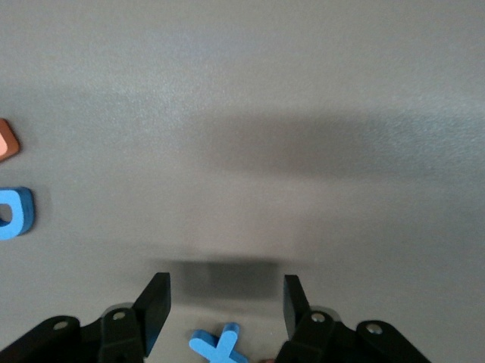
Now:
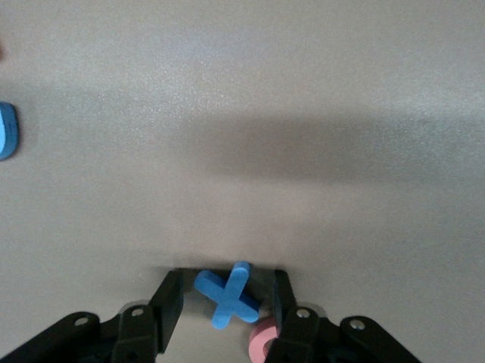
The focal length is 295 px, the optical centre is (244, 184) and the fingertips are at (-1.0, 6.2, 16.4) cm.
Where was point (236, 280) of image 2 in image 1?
[227, 340]
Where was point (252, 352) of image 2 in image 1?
out of view
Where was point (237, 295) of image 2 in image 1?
[227, 353]
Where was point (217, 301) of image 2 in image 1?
[209, 358]
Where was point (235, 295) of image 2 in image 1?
[225, 353]
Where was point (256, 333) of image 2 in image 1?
out of view
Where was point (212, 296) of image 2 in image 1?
[204, 354]
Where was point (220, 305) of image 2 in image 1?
[211, 361]
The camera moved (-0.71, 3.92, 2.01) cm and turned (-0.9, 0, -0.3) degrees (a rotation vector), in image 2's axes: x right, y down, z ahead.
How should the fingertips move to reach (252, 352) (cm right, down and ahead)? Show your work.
Match in image 1: out of view, so can't triangulate
Estimated depth ≈ 15.5 cm
Right of the camera = (x − centre x) × depth / focal length = (252 − 244) × 15.5 / 295 = 0.4 cm
Down from the camera = (y − centre y) × depth / focal length = (352 − 184) × 15.5 / 295 = 8.8 cm
Offset = (right, down, depth) − fingertips = (0.4, 8.8, 15.5) − (-1.0, 6.2, 16.4) = (1.4, 2.6, -0.9) cm
Between the fingers? no
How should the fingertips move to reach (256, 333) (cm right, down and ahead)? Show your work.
Match in image 1: out of view, so can't triangulate
Estimated depth ≈ 15.4 cm
Right of the camera = (x − centre x) × depth / focal length = (256 − 244) × 15.4 / 295 = 0.6 cm
Down from the camera = (y − centre y) × depth / focal length = (333 − 184) × 15.4 / 295 = 7.8 cm
Offset = (right, down, depth) − fingertips = (0.6, 7.8, 15.4) − (-1.0, 6.2, 16.4) = (1.6, 1.6, -1.0) cm
Between the fingers? maybe
